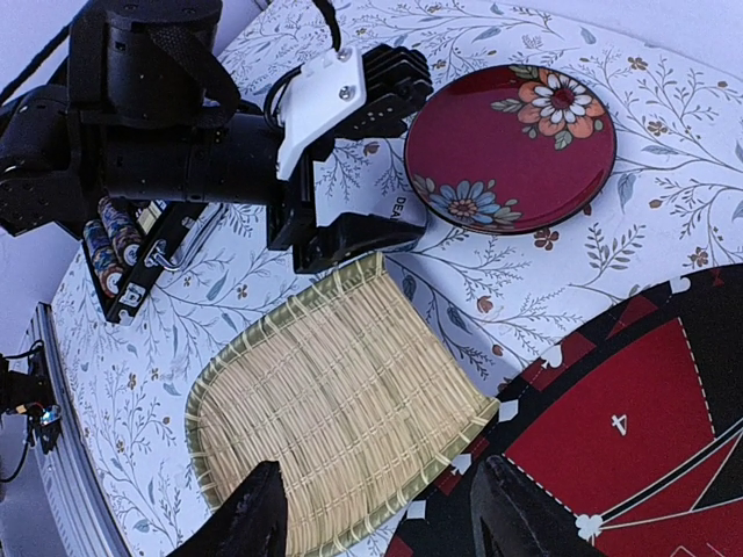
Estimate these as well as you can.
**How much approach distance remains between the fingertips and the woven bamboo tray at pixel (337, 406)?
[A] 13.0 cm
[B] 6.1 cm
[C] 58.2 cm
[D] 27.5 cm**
A

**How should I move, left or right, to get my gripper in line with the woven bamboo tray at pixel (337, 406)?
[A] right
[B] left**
B

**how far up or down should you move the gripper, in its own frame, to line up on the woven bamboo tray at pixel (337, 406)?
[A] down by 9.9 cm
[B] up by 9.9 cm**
A

